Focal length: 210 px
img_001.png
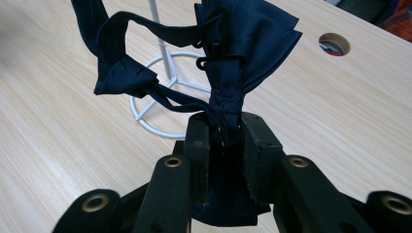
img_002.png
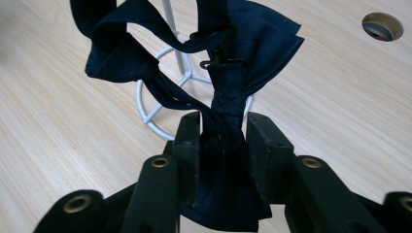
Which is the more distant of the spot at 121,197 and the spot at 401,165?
the spot at 401,165

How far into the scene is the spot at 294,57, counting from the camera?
0.262 m

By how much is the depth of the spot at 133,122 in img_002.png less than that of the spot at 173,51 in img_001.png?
0.085 m

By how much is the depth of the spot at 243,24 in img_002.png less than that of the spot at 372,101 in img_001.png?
0.202 m

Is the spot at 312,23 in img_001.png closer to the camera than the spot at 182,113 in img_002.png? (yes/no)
no

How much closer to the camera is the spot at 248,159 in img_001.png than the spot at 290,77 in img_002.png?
0.168 m

